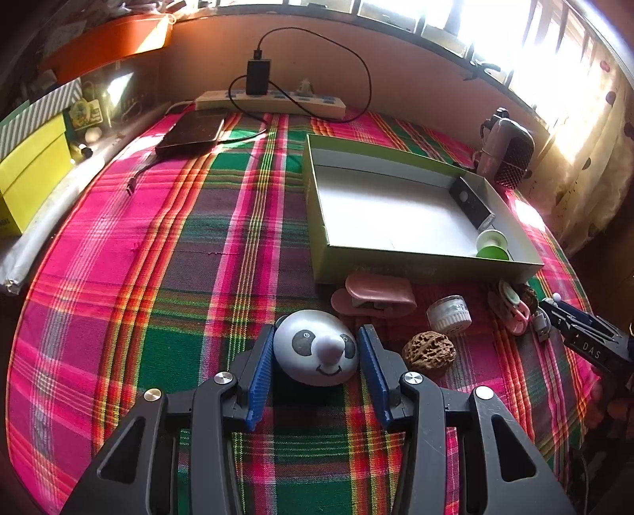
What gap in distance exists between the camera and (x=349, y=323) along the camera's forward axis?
0.140 metres

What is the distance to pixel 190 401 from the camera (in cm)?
6.7

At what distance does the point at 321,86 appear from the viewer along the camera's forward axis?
40.4 centimetres

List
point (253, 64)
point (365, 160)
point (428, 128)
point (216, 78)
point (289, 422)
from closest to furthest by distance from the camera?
1. point (289, 422)
2. point (365, 160)
3. point (253, 64)
4. point (216, 78)
5. point (428, 128)

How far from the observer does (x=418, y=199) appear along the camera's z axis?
9.31 inches

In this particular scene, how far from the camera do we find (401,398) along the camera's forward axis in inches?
2.81

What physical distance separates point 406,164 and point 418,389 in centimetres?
24.1

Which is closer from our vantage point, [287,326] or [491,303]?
[287,326]

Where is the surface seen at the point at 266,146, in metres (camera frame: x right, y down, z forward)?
(-0.059, -0.142, 0.253)

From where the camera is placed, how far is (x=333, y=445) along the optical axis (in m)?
0.098

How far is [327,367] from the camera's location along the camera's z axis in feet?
0.328

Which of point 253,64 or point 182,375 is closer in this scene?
point 182,375

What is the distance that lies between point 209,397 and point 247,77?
433mm

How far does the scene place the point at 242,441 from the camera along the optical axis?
0.300 ft

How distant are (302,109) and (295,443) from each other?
42.3cm

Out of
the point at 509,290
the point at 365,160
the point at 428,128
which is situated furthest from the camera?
the point at 428,128

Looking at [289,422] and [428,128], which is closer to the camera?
[289,422]

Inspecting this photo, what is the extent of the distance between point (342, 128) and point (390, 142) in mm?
78

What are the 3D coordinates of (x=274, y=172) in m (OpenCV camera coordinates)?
(-0.040, -0.092, 0.218)

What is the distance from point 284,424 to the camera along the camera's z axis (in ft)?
0.332

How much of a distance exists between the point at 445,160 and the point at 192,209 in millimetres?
403

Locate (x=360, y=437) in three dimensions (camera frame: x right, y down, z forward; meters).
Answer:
(0.022, 0.085, 0.102)

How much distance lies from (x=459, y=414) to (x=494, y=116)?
445mm
